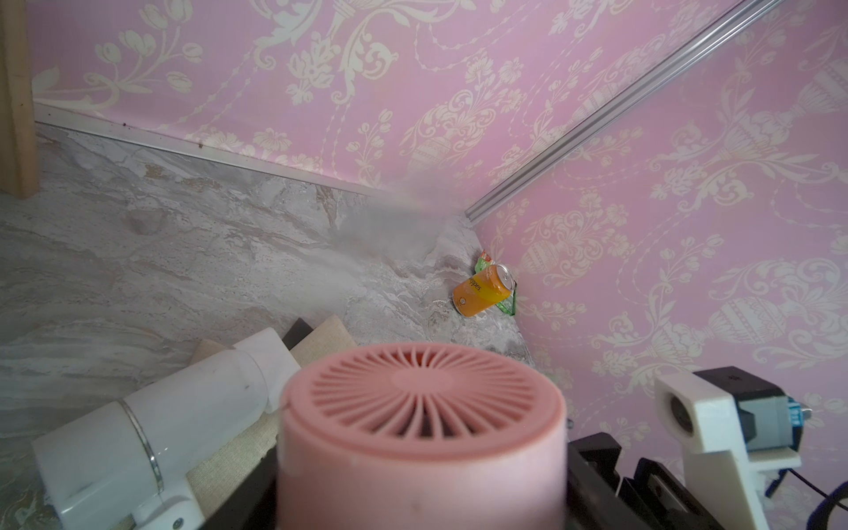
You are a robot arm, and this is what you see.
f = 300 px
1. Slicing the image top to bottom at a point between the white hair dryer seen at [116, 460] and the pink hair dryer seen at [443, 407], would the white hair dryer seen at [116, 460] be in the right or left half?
left
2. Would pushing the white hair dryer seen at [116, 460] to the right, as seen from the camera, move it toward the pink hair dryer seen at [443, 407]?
yes
